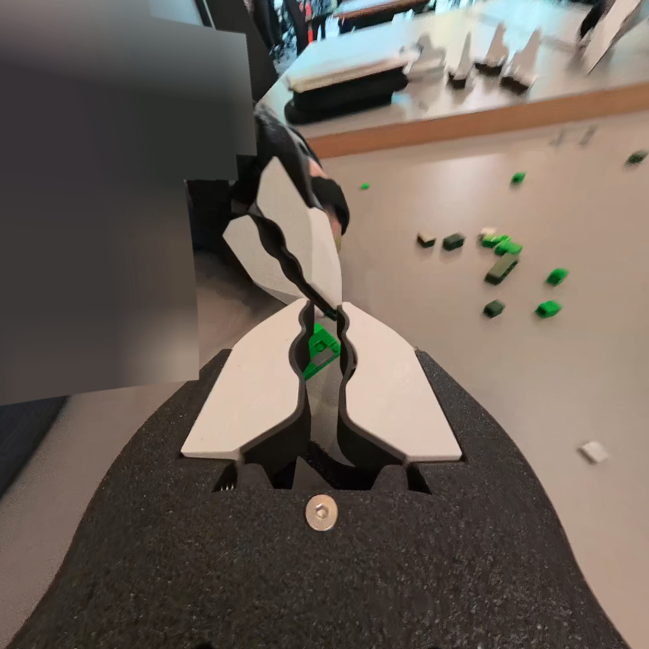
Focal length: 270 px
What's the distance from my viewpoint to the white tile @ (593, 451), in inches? 5.3
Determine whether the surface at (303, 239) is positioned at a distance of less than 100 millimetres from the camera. no
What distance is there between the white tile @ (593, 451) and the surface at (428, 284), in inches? 5.5
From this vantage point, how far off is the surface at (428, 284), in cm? 22.5
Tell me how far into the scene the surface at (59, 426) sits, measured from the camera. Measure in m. 0.197
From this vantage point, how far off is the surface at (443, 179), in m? 0.326
